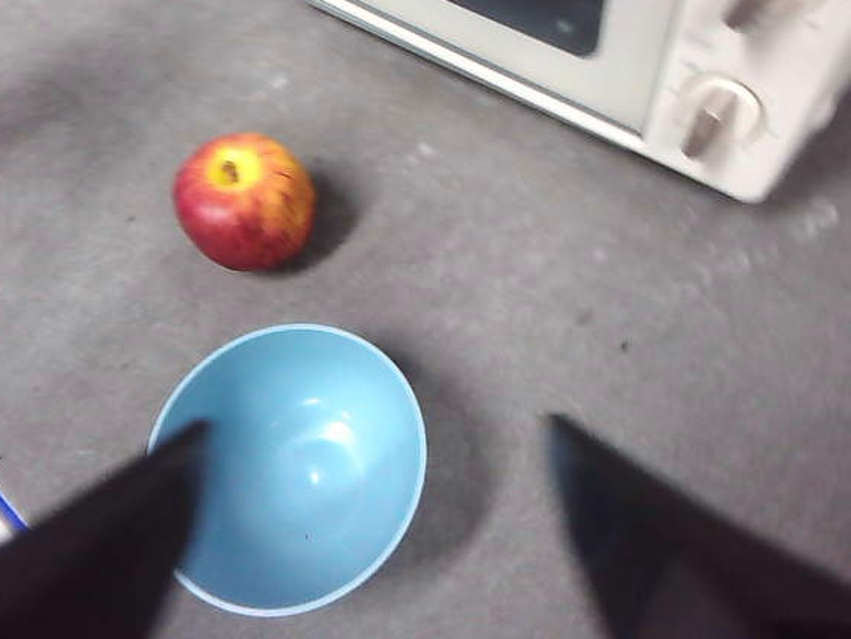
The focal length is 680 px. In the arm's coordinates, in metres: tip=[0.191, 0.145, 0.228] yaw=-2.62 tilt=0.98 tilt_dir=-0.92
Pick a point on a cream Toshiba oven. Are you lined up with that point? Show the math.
Cream Toshiba oven: pixel (594, 18)
Spot straight below the gripper: (470, 610)
Error right in the image ≈ 0.085 m
Error up in the image ≈ 0.244 m
Image right, in the arm's axes = (cos(yaw), sin(yaw)) = (cos(-2.62), sin(-2.62)) = (-0.867, -0.498)
Image up, in the arm's axes = (-sin(yaw), cos(yaw)) = (0.498, -0.867)
Move = error right · image right + error up · image up = 0.085 · (-0.867, -0.498) + 0.244 · (0.498, -0.867) = (0.048, -0.254) m
Target = tip + move = (0.191, 0.145) + (0.048, -0.254) = (0.239, -0.109) m
Distance to move = √(0.048² + (-0.254)²) = 0.258 m
Lined up (within 0.02 m)? 0.258 ≥ 0.02, so no
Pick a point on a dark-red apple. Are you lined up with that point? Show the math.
Dark-red apple: pixel (243, 202)
Spot straight below the gripper: (470, 610)
Error right in the image ≈ -0.097 m
Error up in the image ≈ 0.180 m
Image right, in the arm's axes = (cos(yaw), sin(yaw)) = (cos(-2.62), sin(-2.62)) = (-0.867, -0.498)
Image up, in the arm's axes = (-sin(yaw), cos(yaw)) = (0.498, -0.867)
Move = error right · image right + error up · image up = -0.097 · (-0.867, -0.498) + 0.180 · (0.498, -0.867) = (0.174, -0.108) m
Target = tip + move = (0.191, 0.145) + (0.174, -0.108) = (0.365, 0.037) m
Distance to move = √(0.174² + (-0.108)²) = 0.205 m
Lined up (within 0.02 m)? 0.205 ≥ 0.02, so no
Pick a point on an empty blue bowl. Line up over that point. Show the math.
Empty blue bowl: pixel (293, 465)
Spot straight below the gripper: (470, 610)
Error right in the image ≈ -0.081 m
Error up in the image ≈ 0.064 m
Image right, in the arm's axes = (cos(yaw), sin(yaw)) = (cos(-2.62), sin(-2.62)) = (-0.867, -0.498)
Image up, in the arm's axes = (-sin(yaw), cos(yaw)) = (0.498, -0.867)
Move = error right · image right + error up · image up = -0.081 · (-0.867, -0.498) + 0.064 · (0.498, -0.867) = (0.102, -0.015) m
Target = tip + move = (0.191, 0.145) + (0.102, -0.015) = (0.293, 0.130) m
Distance to move = √(0.102² + (-0.015)²) = 0.103 m
Lined up before moving (within 0.02 m)? 0.103 ≥ 0.02, so no
